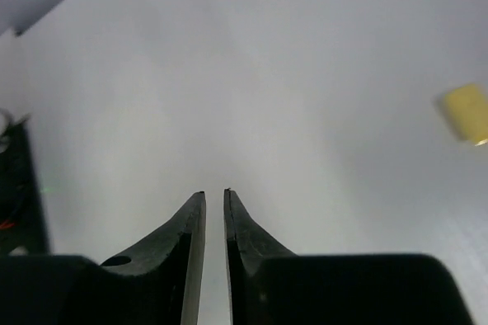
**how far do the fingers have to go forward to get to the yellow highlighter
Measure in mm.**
110 mm more.

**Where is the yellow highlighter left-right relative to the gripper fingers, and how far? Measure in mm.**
Roughly 192 mm to the right for the yellow highlighter.

